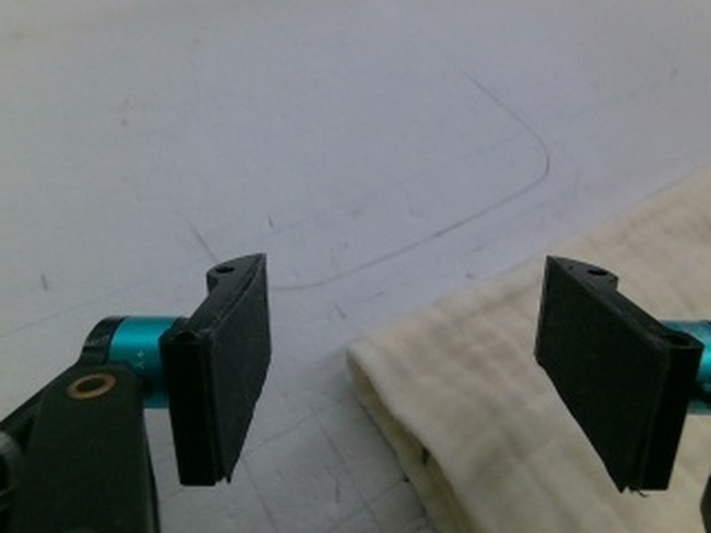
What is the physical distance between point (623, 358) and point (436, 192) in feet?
0.365

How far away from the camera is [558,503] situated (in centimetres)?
11.6

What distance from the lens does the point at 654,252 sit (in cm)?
17.3

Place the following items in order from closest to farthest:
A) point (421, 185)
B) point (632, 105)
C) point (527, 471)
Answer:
1. point (527, 471)
2. point (421, 185)
3. point (632, 105)

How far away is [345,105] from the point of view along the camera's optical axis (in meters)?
0.202

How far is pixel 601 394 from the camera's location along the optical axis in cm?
7.9

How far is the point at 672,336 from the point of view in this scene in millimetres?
70

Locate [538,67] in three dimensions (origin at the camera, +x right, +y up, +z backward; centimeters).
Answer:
(9.3, 10.1, -24.3)

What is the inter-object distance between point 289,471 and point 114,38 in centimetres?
19.7

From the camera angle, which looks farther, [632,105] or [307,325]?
[632,105]

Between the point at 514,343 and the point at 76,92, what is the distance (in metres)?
0.183

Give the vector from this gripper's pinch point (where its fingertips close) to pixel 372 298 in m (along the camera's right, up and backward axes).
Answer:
(-0.005, -0.002, -0.032)

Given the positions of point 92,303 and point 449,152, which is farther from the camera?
point 449,152

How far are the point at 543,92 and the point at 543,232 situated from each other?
0.094 m

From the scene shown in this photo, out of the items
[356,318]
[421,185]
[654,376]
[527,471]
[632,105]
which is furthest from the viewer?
[632,105]

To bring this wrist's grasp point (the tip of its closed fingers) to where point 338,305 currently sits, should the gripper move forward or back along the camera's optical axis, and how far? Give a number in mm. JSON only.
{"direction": "forward", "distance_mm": 29}

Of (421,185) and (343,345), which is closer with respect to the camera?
(343,345)

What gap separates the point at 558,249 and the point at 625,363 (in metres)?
0.099

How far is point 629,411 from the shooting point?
72 millimetres

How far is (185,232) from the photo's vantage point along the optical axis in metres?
0.151

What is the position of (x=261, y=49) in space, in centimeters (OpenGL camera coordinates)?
(-4.3, 9.8, -21.8)

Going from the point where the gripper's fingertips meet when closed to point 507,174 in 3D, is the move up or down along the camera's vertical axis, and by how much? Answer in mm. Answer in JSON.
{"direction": "up", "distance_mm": 44}

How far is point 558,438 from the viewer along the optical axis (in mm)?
126

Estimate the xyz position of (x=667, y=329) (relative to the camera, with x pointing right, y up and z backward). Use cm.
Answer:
(4.7, -1.0, -7.2)

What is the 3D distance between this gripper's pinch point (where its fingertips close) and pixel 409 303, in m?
0.033

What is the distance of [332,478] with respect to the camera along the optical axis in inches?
4.45

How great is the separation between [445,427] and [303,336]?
0.045 m
